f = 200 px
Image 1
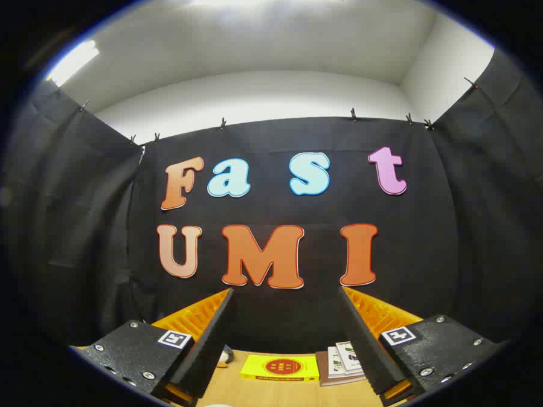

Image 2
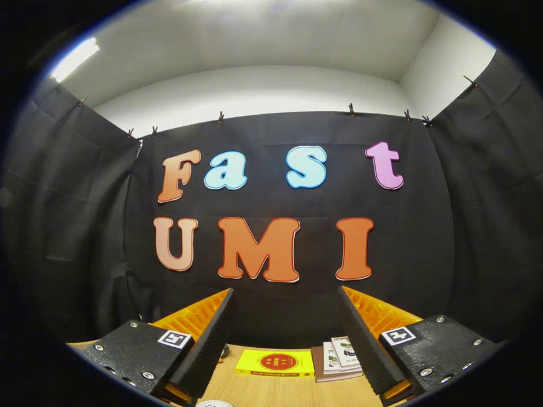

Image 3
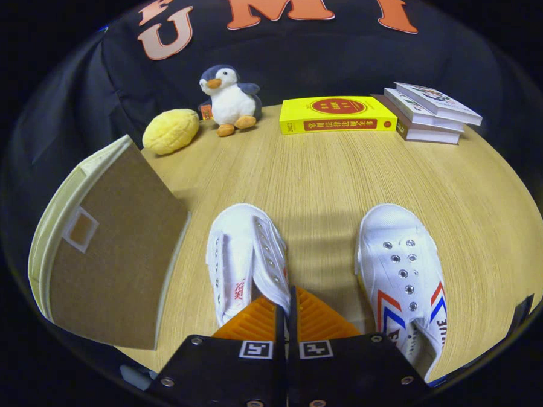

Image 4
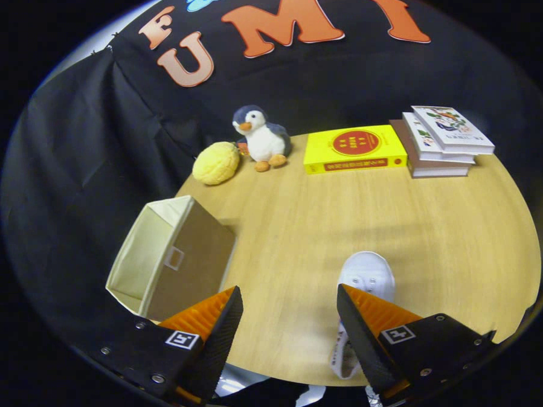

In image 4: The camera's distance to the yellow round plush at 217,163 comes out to 593 mm.
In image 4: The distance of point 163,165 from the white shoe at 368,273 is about 1213 mm.
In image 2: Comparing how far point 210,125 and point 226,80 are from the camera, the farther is point 226,80.
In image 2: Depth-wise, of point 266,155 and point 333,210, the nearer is point 333,210.
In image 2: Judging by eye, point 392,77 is 1845 mm from the camera.
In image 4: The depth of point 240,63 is 555 mm.
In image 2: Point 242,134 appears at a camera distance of 1036 mm.
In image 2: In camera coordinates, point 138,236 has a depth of 1022 mm.
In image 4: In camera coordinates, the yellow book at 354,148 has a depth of 457 mm.
